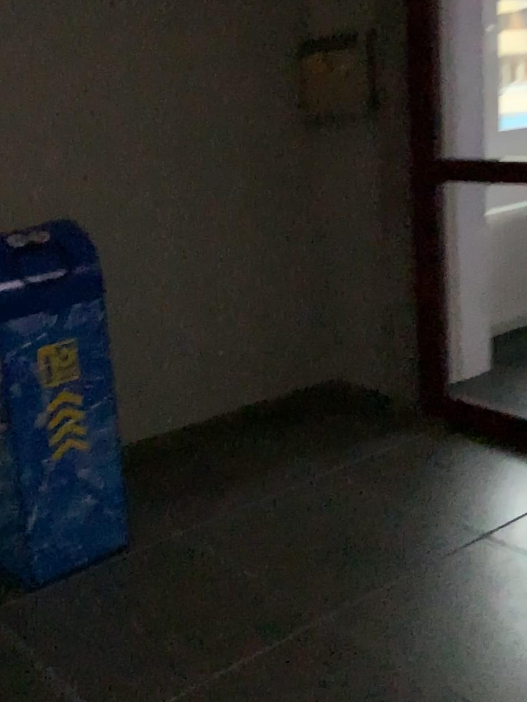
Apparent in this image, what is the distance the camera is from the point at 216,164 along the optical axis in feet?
12.9

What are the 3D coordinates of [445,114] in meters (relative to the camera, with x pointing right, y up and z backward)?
(0.79, 1.02, -4.09)

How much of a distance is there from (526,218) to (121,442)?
7.68ft

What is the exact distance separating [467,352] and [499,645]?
219 cm

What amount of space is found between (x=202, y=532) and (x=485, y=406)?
4.55 ft

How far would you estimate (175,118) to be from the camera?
3.77 metres

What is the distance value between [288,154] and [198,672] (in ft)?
7.84

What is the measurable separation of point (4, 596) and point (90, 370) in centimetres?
72

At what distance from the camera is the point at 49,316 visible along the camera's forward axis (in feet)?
9.27

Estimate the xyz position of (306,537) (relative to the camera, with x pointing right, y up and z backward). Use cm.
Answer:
(14, -60, -315)

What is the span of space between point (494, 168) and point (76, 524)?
1983 mm

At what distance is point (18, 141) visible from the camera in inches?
133

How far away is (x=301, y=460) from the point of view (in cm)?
376

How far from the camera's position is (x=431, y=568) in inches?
114

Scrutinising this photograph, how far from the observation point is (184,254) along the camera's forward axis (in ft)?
12.8

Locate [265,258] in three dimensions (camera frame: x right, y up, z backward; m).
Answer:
(0.01, 0.41, -4.17)

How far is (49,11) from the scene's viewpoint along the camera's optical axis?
3.35m

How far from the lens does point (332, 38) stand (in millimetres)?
3962
